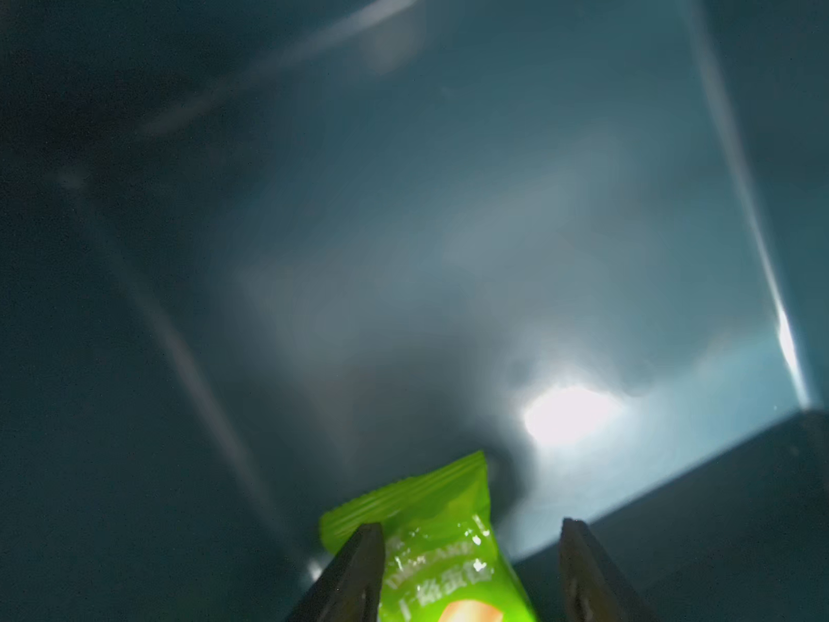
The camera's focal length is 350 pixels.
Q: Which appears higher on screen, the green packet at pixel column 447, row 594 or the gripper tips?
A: The gripper tips
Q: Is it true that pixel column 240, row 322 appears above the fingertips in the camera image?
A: Yep
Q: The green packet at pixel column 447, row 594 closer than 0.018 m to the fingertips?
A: Nope
